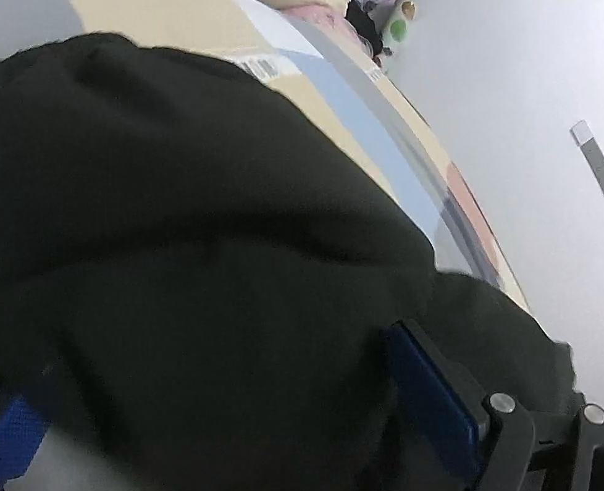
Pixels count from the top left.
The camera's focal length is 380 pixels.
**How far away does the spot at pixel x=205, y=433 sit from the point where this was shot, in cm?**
It's about 8.6 centimetres away.

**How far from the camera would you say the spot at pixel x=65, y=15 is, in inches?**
That's 5.8 inches.

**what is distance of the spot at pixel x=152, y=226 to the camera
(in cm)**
Depth: 8.8 centimetres.

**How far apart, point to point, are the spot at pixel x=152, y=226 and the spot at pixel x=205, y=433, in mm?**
Close to 55 millimetres.

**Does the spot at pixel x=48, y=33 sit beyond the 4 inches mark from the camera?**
yes

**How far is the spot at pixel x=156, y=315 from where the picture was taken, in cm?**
The spot at pixel x=156, y=315 sits about 8.7 centimetres away.

